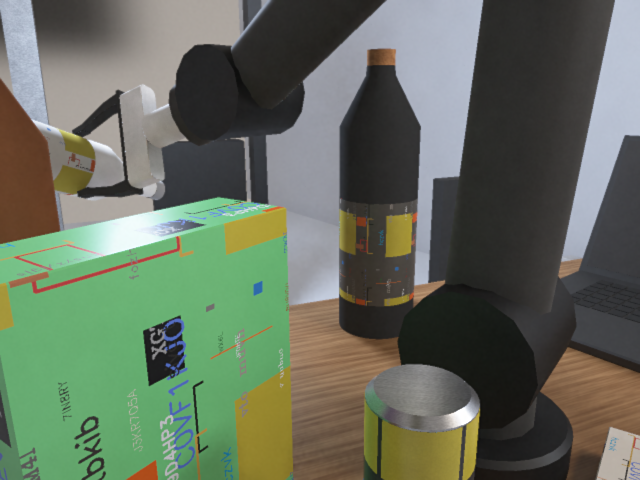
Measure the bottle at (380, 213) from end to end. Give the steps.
True size: about 31.0 cm
Edges: (380, 49), (380, 338)
Size in the image = 338 - 49 = 289 px
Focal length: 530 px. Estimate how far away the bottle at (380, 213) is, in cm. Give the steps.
Depth = focal length * true size / size in the image = 530 * 31.0 / 289 = 56.9 cm
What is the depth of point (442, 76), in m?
3.155
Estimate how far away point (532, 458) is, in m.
0.346
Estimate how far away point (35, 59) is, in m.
2.897
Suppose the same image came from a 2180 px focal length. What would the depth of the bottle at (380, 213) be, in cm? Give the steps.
Depth = focal length * true size / size in the image = 2180 * 31.0 / 289 = 233.8 cm
